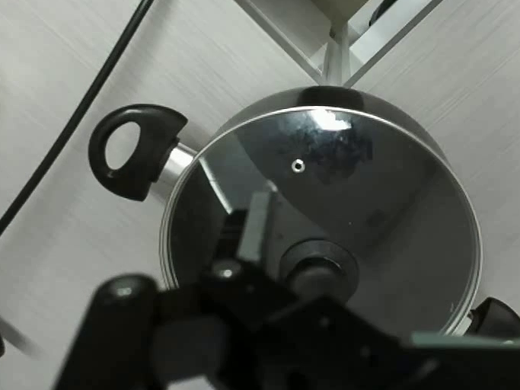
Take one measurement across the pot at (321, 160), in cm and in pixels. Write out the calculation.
True size ≈ 29.4 cm
Edge pixels: (88, 151), (478, 234)
Apparent size = √((478 − 88)² + (234 − 151)²) = 399 px
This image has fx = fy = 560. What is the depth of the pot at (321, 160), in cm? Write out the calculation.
Distance = focal length × true size / apparent size = 560 × 29.4 / 399 = 41.3 cm
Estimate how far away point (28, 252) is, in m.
0.57
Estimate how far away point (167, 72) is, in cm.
49.5
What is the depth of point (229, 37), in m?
0.48
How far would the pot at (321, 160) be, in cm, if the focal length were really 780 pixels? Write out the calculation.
Distance = focal length × true size / apparent size = 780 × 29.4 / 399 = 57.5 cm
